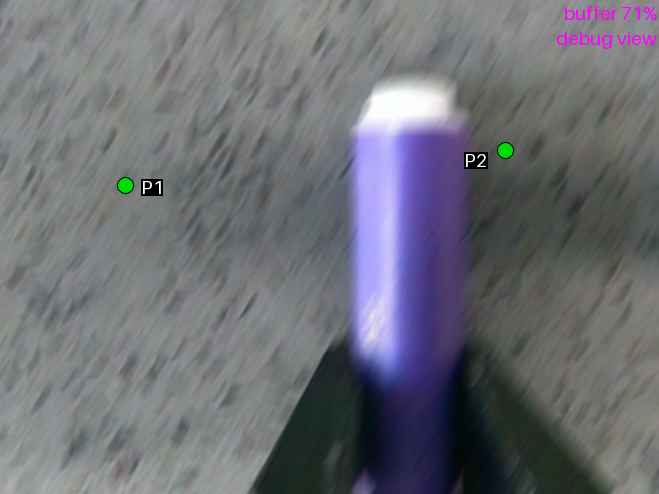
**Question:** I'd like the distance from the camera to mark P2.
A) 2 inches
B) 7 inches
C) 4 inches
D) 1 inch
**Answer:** C)

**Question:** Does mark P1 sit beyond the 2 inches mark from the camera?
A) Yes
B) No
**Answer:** A)

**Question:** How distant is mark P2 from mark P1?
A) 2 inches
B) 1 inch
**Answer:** A)

